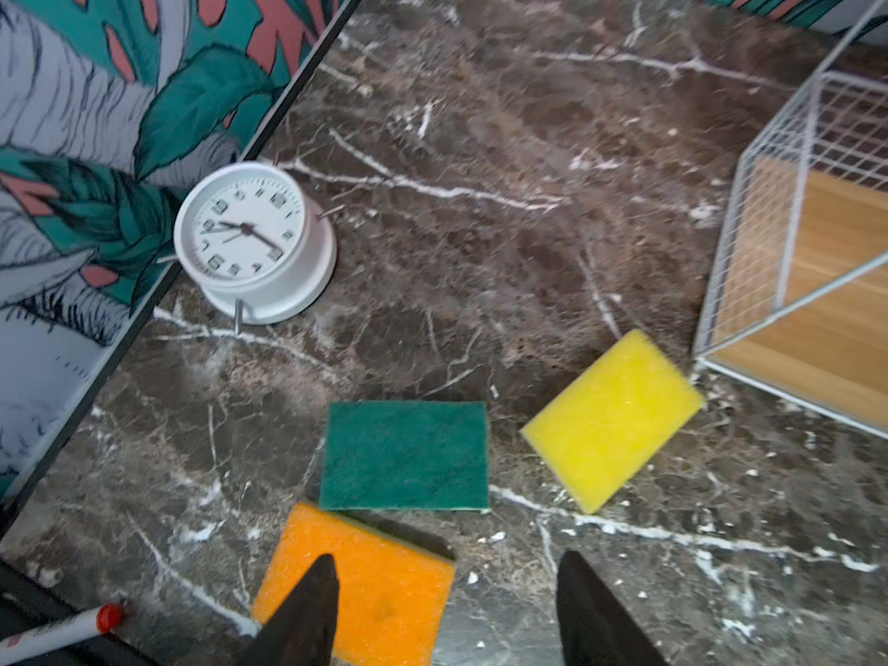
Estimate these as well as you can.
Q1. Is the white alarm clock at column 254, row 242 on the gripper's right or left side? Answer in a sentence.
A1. To center on the white alarm clock at column 254, row 242, the arm must translate left.

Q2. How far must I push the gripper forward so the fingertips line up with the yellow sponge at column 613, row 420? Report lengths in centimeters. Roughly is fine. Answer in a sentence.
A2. Only counting the approach direction, the yellow sponge at column 613, row 420 is forward of the fingertip plane by 17 centimeters.

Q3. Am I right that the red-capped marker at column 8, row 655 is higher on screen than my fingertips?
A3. No.

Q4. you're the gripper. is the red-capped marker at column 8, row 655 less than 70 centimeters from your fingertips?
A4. Yes.

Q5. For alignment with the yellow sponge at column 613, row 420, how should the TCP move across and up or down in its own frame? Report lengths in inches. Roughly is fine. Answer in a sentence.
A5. The in-plane displacement from the gripper axis to the yellow sponge at column 613, row 420 amounts to 5 inches right and 3 inches down.

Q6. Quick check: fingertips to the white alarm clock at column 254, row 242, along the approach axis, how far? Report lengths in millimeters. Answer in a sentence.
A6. Projected onto the approach axis, the distance from the fingertips to the white alarm clock at column 254, row 242 comes to 245 millimeters.

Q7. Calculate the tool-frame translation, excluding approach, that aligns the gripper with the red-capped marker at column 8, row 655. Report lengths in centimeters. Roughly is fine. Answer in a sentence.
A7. To center the red-capped marker at column 8, row 655 on the tool axis, the gripper moves 28 centimeters left and 19 centimeters down.

